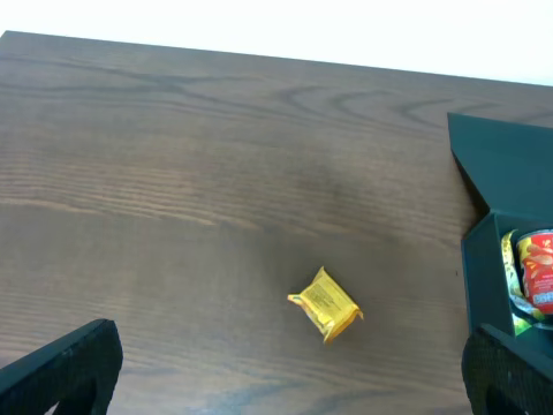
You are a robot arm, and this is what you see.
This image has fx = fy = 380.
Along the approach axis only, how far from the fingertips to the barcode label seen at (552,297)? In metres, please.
0.252 metres
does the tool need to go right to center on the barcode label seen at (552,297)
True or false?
True
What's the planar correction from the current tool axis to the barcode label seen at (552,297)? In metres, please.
Right 0.289 metres / down 0.196 metres
